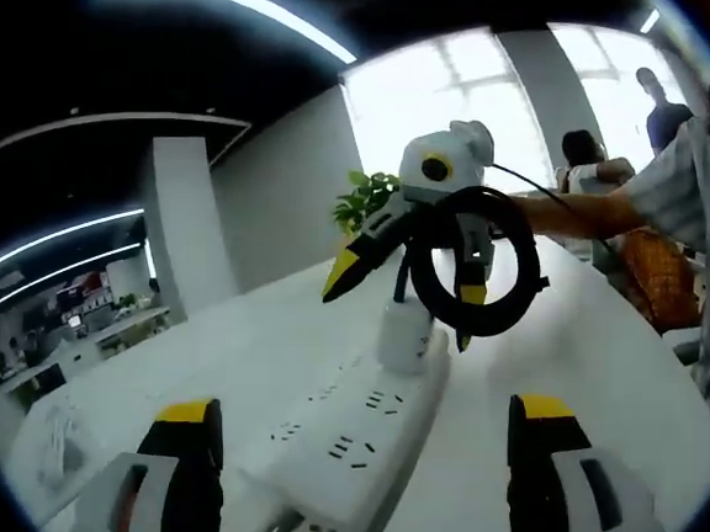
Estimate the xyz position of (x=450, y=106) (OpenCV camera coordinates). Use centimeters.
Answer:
(83.9, -144.2, 191.1)

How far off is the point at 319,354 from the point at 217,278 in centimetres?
265.9

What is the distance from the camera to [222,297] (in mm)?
2578

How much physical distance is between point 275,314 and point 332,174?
225.6cm

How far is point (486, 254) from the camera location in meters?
0.216

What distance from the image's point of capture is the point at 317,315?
1.618 feet

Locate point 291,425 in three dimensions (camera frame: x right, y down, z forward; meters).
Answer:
(-0.043, 0.106, 0.148)

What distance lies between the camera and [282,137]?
2.743m

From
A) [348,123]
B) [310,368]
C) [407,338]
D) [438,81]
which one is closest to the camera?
[407,338]

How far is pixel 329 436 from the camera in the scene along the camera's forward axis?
12.9cm

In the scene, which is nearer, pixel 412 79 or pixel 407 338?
pixel 407 338

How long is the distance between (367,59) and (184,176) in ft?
7.421

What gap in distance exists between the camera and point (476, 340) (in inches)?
9.78

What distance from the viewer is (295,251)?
9.962 feet

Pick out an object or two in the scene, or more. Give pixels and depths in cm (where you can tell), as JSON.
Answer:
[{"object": "white pillar", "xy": [185, 229], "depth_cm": 227.7}, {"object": "bright window", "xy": [469, 106]}, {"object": "potted plant", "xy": [367, 203], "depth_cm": 97.3}, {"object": "white desk", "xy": [286, 340], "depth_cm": 39.8}]

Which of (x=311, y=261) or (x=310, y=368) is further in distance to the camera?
(x=311, y=261)

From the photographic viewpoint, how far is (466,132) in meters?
0.194

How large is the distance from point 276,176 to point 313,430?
3143 millimetres
